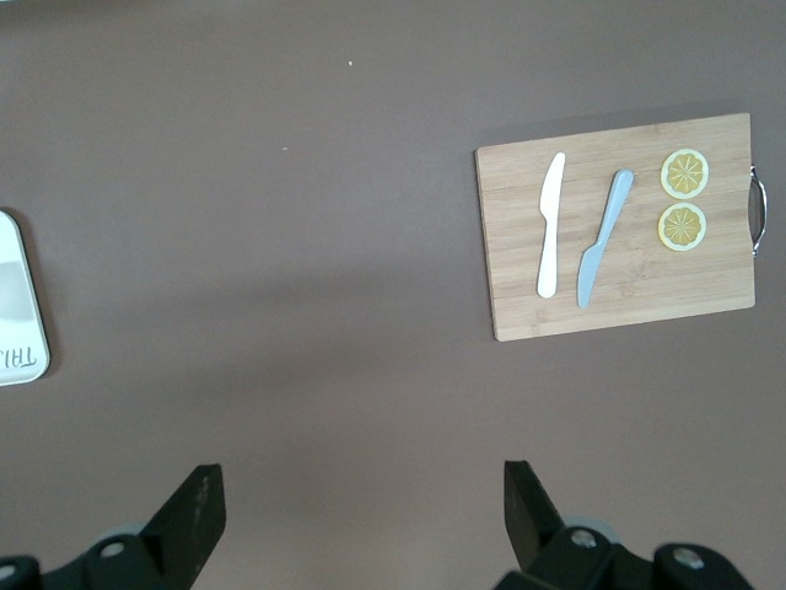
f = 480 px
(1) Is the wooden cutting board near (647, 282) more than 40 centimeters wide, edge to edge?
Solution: nope
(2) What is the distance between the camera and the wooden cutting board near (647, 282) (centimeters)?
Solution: 58.6
